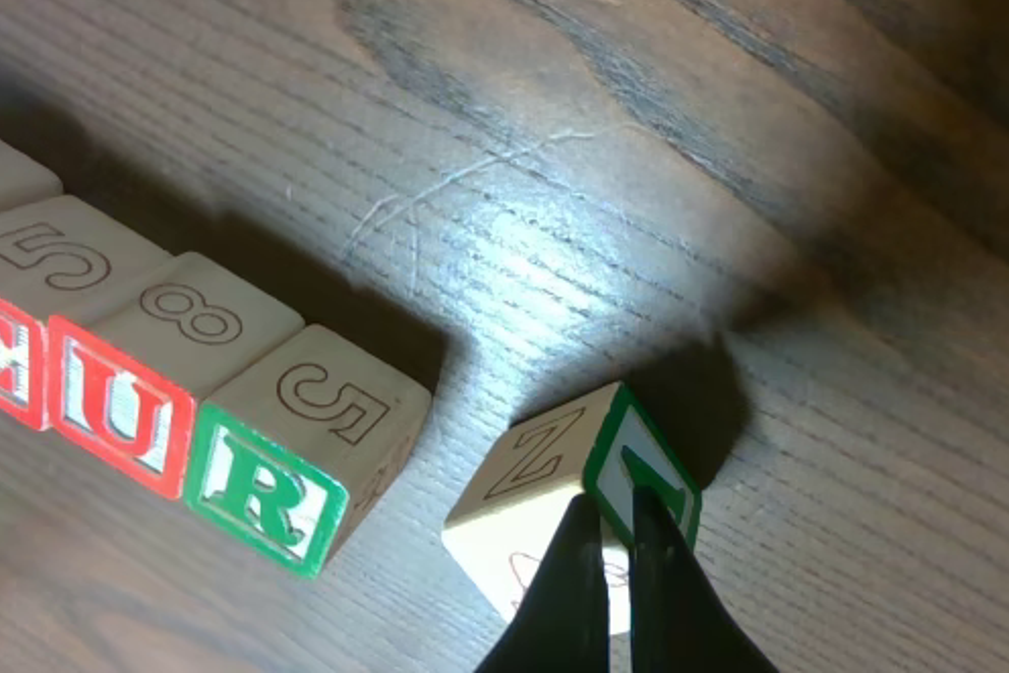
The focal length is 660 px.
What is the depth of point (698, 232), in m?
0.106
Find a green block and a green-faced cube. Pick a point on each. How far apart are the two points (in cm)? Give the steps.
Green block: pixel (273, 501), depth ≈ 11.7 cm
Green-faced cube: pixel (310, 425), depth ≈ 11.7 cm
Difference in the image plane ≈ 1.5 cm
Depth difference = 11.7 - 11.7 = 0.0 cm
Distance = √(difference in the image plane² + depth difference²) = √(1.5² + 0.0²) = 1.5 cm
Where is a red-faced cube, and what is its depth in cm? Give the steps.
Pixel: (139, 364)
Opposite edges: (86, 448), (217, 267)
Span in pixels = √((217 - 86)² + (448 - 267)²) = 223 px
Real span ≈ 4.1 cm
Depth = focal length × real span / span in pixels = 660 × 4.1 / 223 = 12.1 cm
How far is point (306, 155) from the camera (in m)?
0.120
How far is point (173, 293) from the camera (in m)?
0.128
